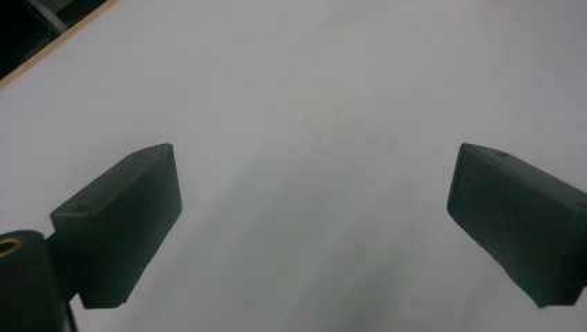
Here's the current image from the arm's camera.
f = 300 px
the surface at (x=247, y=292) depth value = 14.8 centimeters
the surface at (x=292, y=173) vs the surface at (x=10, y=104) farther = The surface at (x=10, y=104)
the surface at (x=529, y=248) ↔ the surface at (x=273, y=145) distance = 14.2 centimeters
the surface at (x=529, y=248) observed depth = 6.8 centimeters
